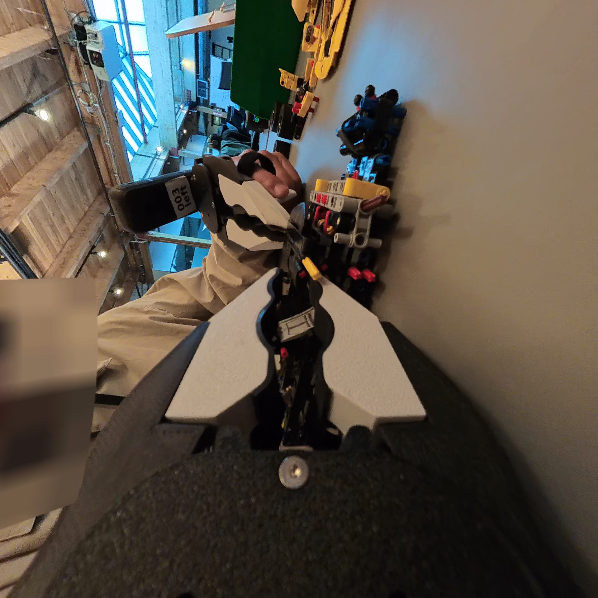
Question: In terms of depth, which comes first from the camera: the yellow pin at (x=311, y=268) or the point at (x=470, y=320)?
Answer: The point at (x=470, y=320) is closest.

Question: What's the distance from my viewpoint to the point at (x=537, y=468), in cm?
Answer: 6.5 cm from the camera.

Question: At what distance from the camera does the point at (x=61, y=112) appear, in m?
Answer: It's about 3.856 m away.

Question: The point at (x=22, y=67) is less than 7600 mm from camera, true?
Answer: yes

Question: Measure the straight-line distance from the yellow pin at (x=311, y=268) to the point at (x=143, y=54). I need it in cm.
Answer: It comes to 747.0 cm.

